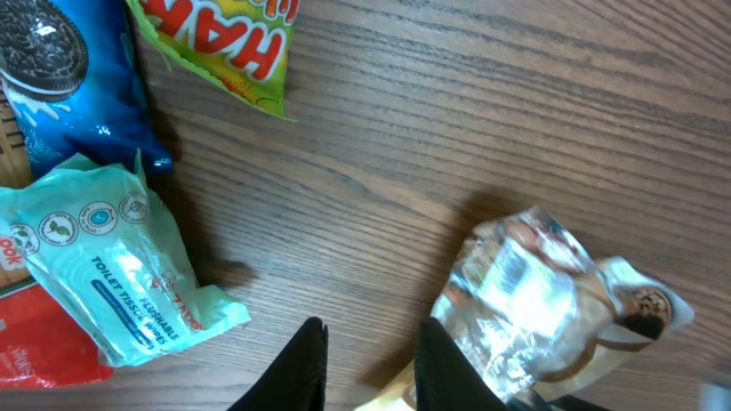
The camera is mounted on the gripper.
Suppose a robot drags the Oreo pack @ <72, 86> a little to the left. Relative to the image, is that toward the centre or away from the centre? Away from the centre.
Nudging the Oreo pack @ <72, 86> sideways with fingers on its right side in the camera's view: away from the gripper or toward the gripper? Away from the gripper.
